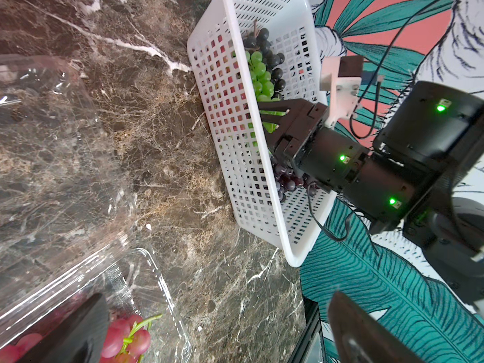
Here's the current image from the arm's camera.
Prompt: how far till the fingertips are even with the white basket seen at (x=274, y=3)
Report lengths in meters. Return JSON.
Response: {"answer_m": 0.356}

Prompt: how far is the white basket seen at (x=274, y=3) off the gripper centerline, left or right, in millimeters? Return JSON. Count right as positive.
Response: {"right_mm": 89}

